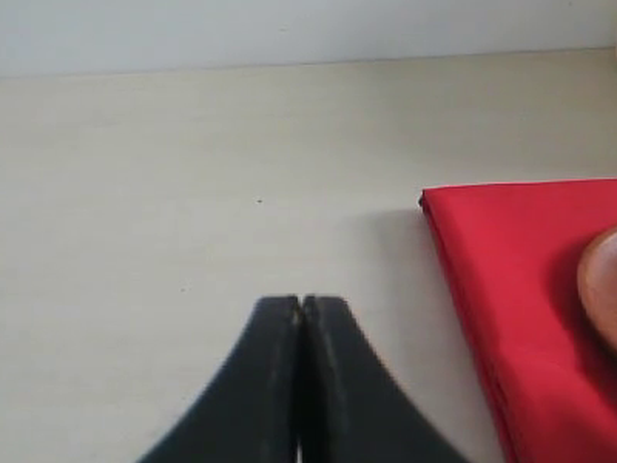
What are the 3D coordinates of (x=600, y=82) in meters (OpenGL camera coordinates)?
(0.240, 0.122, -0.621)

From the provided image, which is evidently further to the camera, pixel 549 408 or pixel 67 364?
pixel 67 364

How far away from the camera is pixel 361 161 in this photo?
530mm

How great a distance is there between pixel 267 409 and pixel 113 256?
380 mm

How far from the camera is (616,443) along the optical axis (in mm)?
307

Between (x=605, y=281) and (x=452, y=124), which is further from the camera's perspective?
(x=452, y=124)

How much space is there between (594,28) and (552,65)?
0.055 metres

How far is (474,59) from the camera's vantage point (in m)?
0.668

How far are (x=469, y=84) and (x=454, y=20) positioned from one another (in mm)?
65

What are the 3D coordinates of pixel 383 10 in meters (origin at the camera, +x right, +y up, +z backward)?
(0.065, 0.191, -0.642)

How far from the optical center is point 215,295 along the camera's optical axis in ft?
1.370

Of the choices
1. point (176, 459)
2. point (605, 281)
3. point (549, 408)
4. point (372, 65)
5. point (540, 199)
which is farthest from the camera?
point (372, 65)

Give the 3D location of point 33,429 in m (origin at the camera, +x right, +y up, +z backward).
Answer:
(-0.122, -0.087, -0.350)

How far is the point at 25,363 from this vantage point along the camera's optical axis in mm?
383

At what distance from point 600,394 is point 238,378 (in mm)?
273

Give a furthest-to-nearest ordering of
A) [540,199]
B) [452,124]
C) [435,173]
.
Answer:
[452,124] > [435,173] > [540,199]

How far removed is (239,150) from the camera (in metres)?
0.548

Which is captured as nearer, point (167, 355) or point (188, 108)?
point (167, 355)

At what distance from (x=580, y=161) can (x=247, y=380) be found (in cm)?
47.6

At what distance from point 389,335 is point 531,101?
29.4 cm

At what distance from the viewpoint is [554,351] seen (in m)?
0.345

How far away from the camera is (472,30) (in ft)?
2.152

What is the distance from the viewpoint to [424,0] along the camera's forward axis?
25.12 inches
